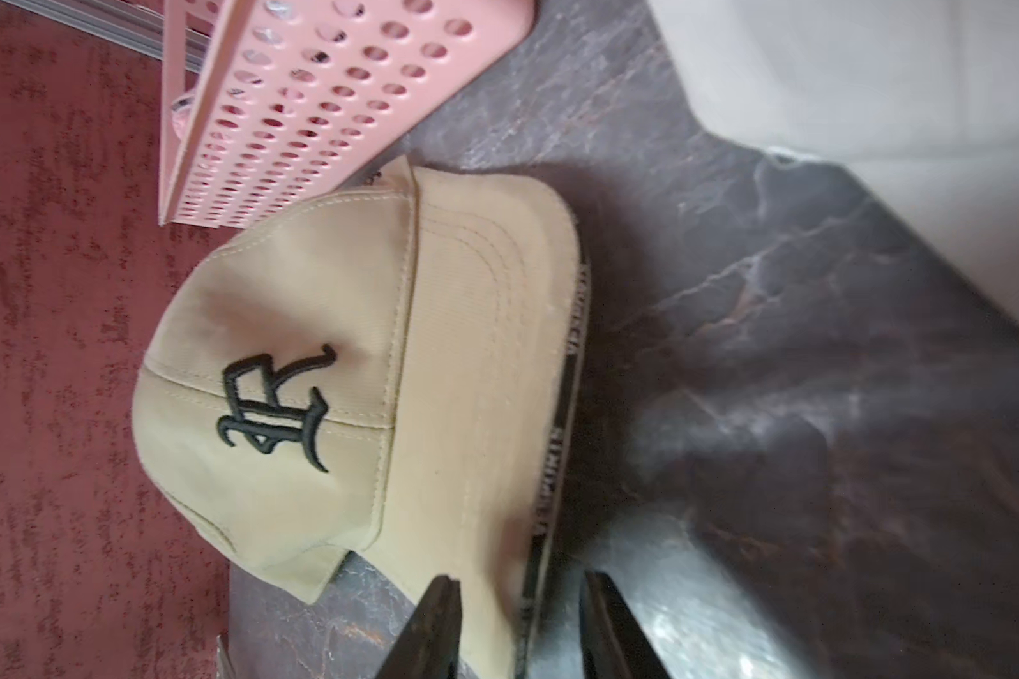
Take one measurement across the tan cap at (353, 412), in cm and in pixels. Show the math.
Physical size: about 22.5 cm
Opposite edges: (317, 596), (403, 159)
Apparent size = sqrt((403 - 317)^2 + (596 - 159)^2) = 445 px
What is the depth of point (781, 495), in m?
0.092
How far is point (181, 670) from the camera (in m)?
0.548
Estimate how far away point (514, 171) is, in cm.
15.5
